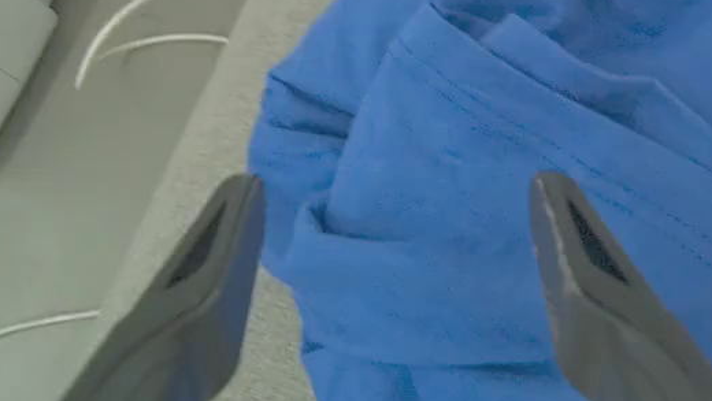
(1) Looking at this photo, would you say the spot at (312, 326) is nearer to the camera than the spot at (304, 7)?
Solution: Yes.
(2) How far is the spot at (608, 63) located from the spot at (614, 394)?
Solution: ~14.2 cm.
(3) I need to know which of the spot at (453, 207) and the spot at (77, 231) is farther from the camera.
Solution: The spot at (77, 231).
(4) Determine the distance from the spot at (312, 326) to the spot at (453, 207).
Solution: ~6.5 cm.
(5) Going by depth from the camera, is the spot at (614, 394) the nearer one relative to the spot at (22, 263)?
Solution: Yes.
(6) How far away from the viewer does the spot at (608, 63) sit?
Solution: ~19.0 cm.
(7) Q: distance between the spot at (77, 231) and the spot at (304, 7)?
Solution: ~50.7 cm.
